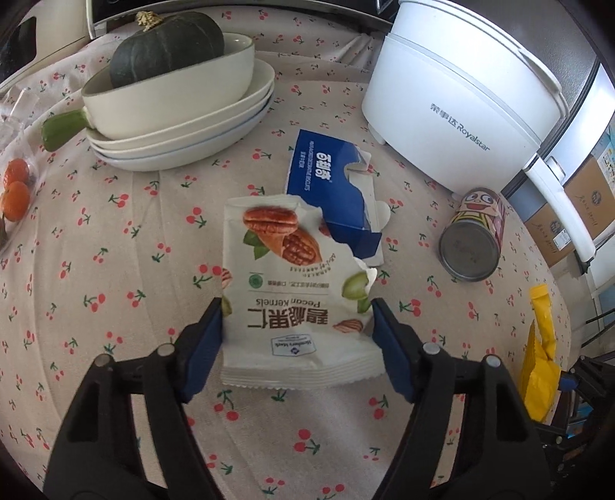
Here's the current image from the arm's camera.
Side to side, the width of the pecan bag is about 0.068 m.
The range from the camera to the pecan bag is 0.104 m.
